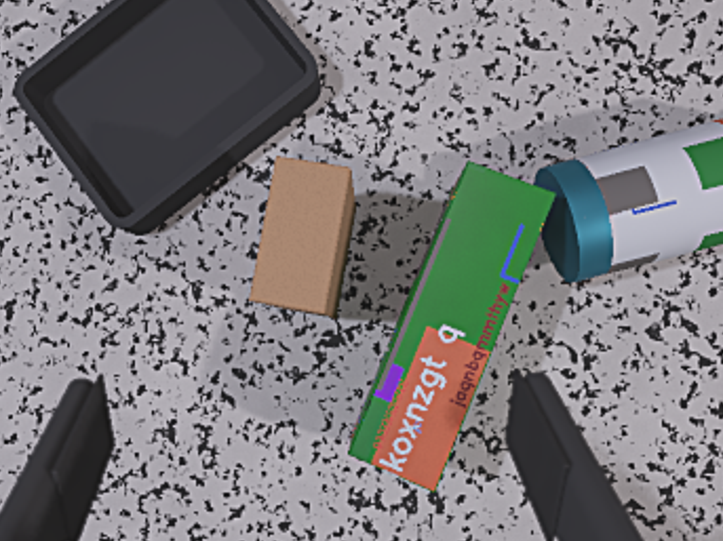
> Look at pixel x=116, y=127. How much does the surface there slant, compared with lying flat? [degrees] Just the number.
0
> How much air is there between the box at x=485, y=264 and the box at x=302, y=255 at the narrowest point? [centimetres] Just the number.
3.0
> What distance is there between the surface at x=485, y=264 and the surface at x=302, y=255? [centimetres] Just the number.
8.0
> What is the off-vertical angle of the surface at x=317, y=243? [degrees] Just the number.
90
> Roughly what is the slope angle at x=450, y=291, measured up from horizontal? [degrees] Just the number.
0
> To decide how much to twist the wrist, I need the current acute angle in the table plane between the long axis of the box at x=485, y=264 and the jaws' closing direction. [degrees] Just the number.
67
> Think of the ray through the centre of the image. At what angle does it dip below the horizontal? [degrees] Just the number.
85
